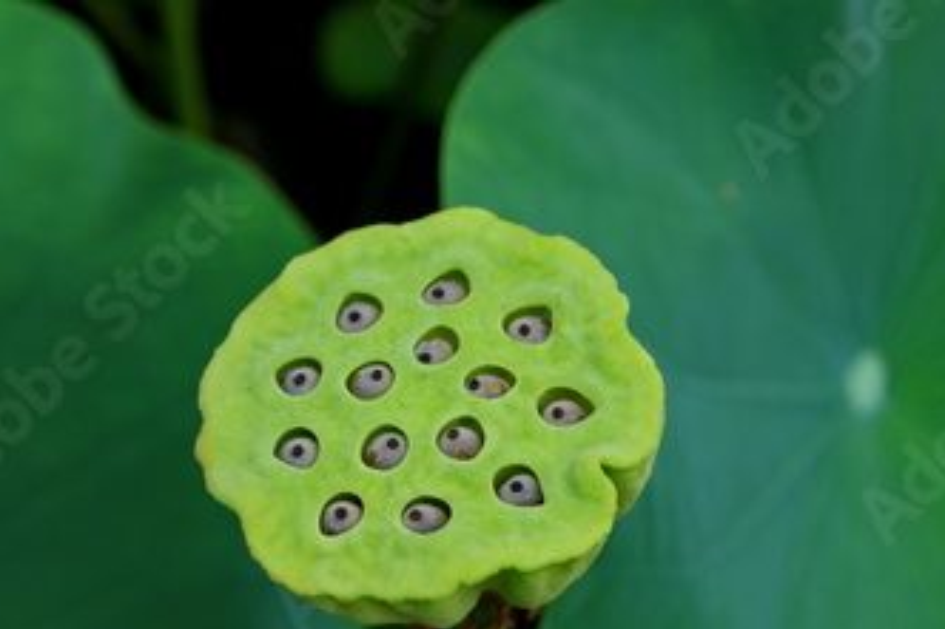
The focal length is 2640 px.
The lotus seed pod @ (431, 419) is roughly nine centimetres across.
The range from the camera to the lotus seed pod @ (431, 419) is fifty-four centimetres.
